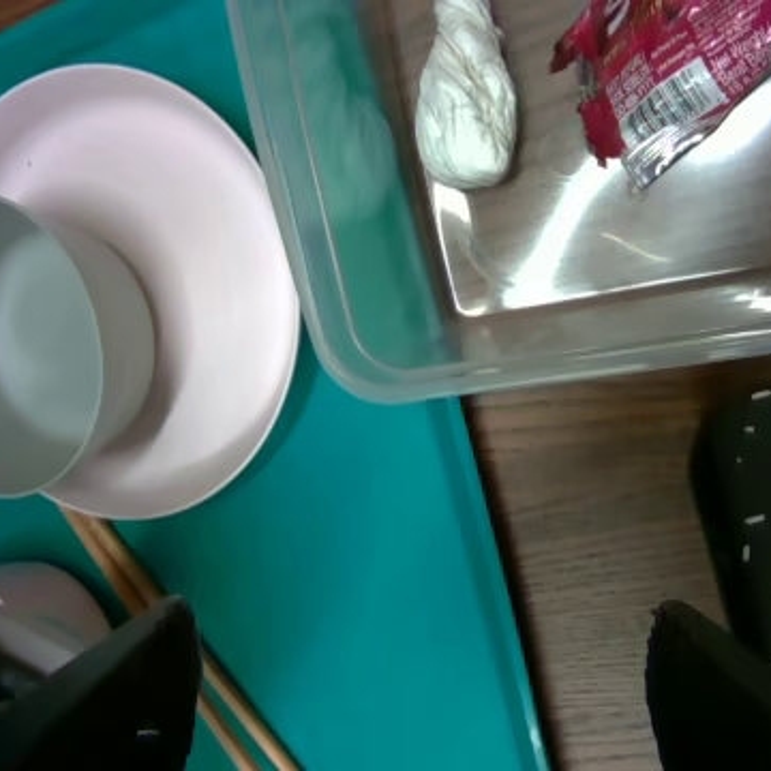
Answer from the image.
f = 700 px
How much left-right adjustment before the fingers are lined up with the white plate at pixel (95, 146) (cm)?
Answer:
left 14.1 cm
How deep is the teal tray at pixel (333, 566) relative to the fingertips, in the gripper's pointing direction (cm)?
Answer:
approximately 16.6 cm
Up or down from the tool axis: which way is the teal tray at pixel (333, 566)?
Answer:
down
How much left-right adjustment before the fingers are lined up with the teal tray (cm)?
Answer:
left 3.8 cm
